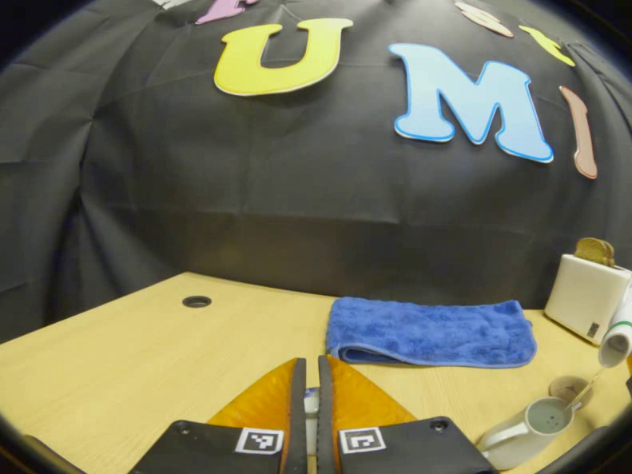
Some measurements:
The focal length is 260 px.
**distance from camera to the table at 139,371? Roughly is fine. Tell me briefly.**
The distance between the lens and the table at 139,371 is 210 mm.

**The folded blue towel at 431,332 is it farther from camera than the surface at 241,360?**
yes

